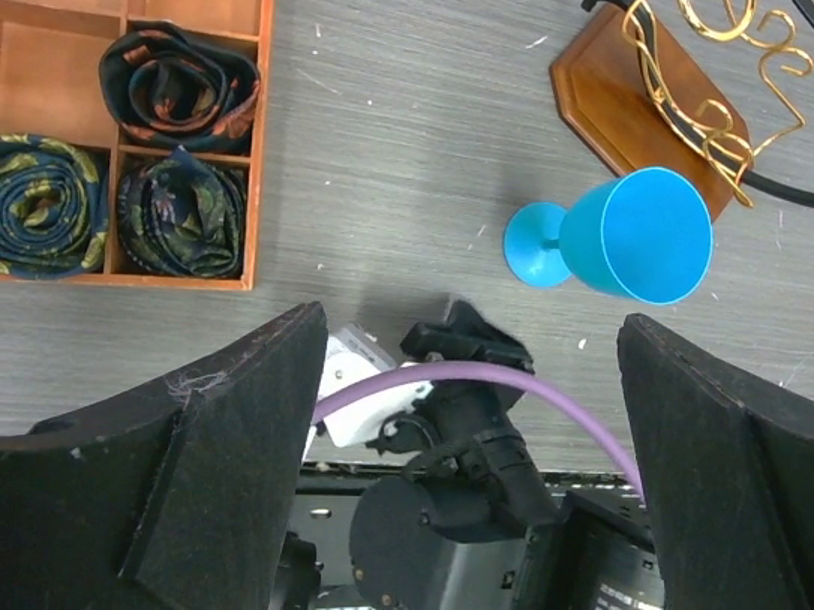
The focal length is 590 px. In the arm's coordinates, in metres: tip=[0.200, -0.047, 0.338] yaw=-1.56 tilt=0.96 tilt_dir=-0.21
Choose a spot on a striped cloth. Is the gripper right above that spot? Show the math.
Striped cloth: at (54, 219)
Going straight down, the gripper lands at: (348, 291)
Gap right in the picture: about -0.189 m
Gap up in the picture: about 0.045 m
Picture right, in the arm's axes = (cos(yaw), sin(yaw)) = (cos(-1.56), sin(-1.56)) = (0.011, -1.000)
Picture up, in the arm's axes = (-sin(yaw), cos(yaw)) = (1.000, 0.011)
Move = gap right * picture right + gap up * picture up = -0.189 * (0.011, -1.000) + 0.045 * (1.000, 0.011) = (0.043, 0.189) m
New position = tip + move = (0.200, -0.047) + (0.043, 0.189) = (0.243, 0.142) m
Distance to move = sqrt(0.043^2 + 0.189^2) = 0.194 m
Lined up (within 0.02 m)? 0.194 >= 0.02, so no
